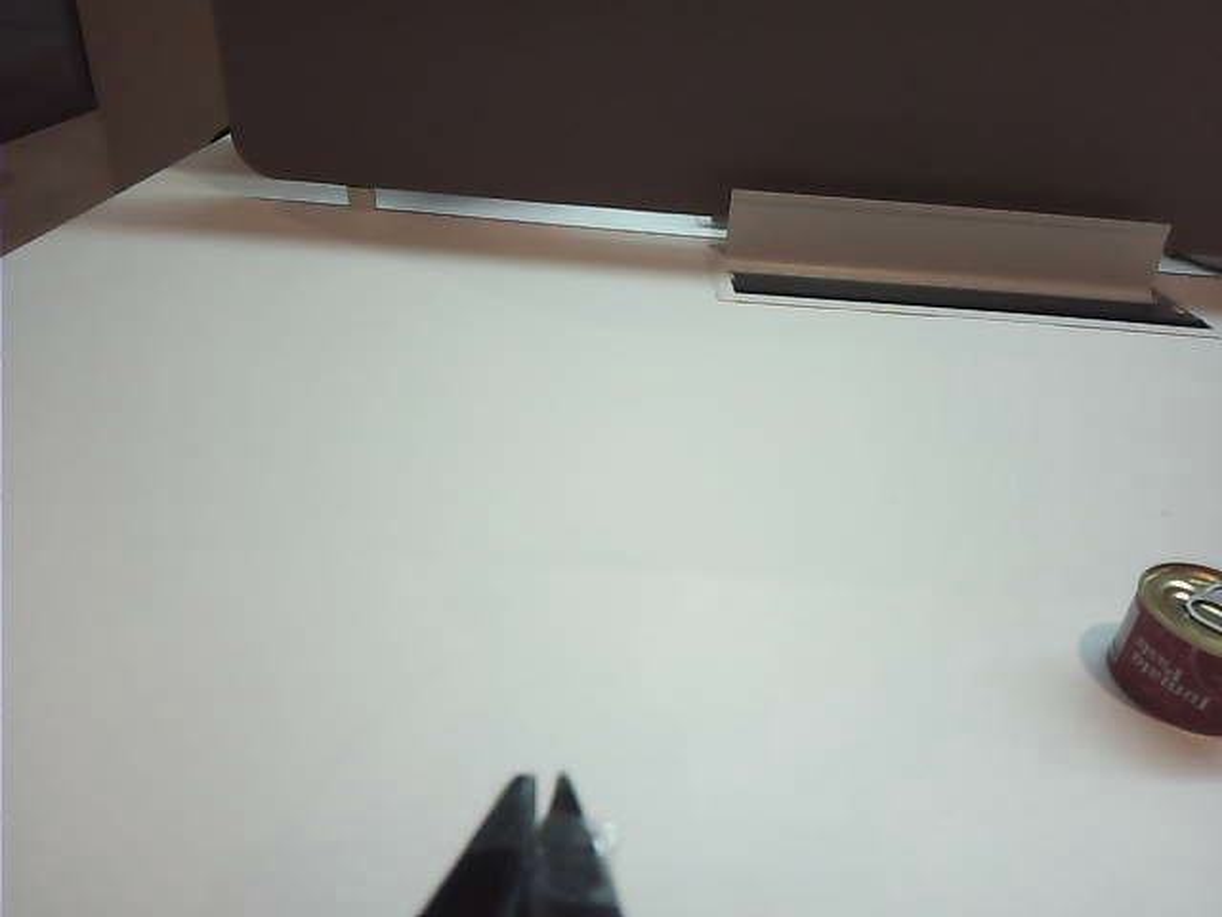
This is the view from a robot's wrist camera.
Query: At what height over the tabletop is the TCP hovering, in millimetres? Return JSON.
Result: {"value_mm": 149}
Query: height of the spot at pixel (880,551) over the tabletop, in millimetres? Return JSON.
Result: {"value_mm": 0}
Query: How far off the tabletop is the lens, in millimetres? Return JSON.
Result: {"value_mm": 231}
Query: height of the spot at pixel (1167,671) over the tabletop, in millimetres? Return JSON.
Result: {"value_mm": 20}
